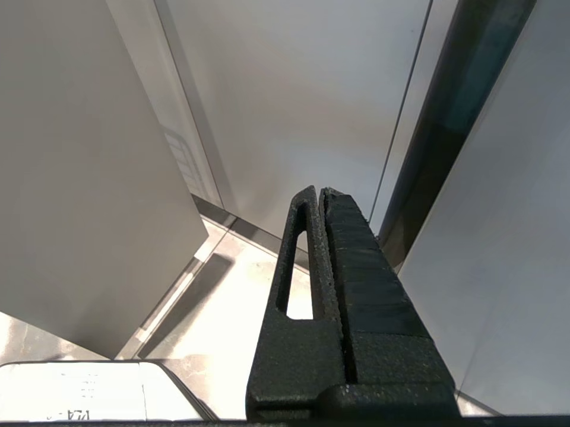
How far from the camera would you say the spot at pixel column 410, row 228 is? about 497 mm
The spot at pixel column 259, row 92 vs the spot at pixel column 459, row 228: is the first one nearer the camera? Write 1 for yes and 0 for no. 0
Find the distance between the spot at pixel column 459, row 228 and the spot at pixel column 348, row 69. about 178 mm
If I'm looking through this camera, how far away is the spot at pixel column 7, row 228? about 412 mm
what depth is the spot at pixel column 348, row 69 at about 358 mm
